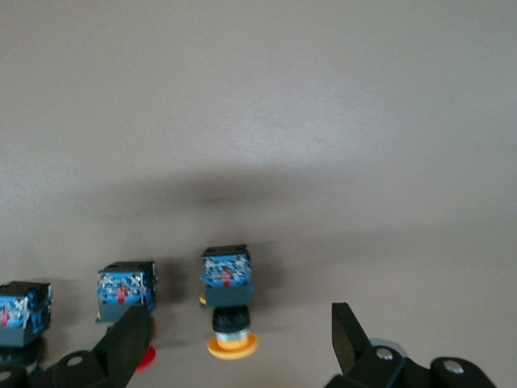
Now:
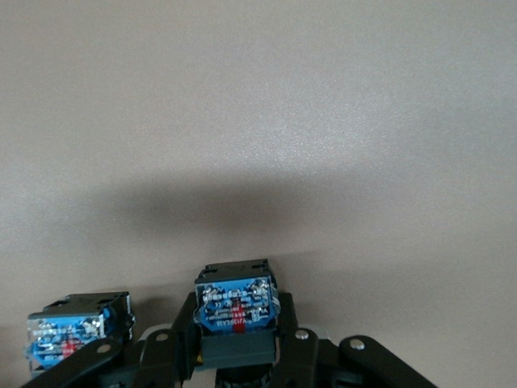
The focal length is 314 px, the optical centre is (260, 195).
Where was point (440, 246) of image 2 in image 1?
[356, 241]
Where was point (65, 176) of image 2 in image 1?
[115, 184]
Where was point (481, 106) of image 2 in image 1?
[386, 153]
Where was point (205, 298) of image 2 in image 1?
[206, 265]
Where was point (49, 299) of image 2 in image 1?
[102, 264]
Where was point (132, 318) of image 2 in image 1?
[156, 278]
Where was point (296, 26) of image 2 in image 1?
[271, 95]
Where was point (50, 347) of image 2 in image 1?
[109, 291]
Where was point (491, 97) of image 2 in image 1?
[393, 148]
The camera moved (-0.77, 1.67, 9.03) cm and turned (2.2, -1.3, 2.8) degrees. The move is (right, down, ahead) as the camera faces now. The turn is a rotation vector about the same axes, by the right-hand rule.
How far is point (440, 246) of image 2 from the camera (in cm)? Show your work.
Same point in image 1: (356, 241)
Lens distortion: small
Without the rotation = (356, 241) rotated by (-2.2, 1.3, -2.8) degrees = (367, 249)
Shift in x = 367 − 440 = -73 px
Pixels from centre = 367 − 260 = 107 px
Depth = (focal length × move right − pixels from centre × move ahead) ÷ shift = (314 × (-0.77) − 107 × 9.03) ÷ (-73) = (-241.78 − 966.21) ÷ (-73) = -1207.99 ÷ (-73) = 16.5 cm
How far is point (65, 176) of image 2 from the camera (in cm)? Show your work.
Same point in image 1: (115, 184)
Lens distortion: small
Without the rotation = (115, 184) rotated by (-2.2, 1.3, -2.8) degrees = (124, 203)
Shift in x = 124 − 65 = 59 px
Pixels from centre = 124 − 260 = -136 px
Depth = (focal length × move right − pixels from centre × move ahead) ÷ shift = (314 × (-0.77) − (-136) × 9.03) ÷ 59 = (-241.78 − (-1228.08)) ÷ 59 = 986.3 ÷ 59 = 16.7 cm
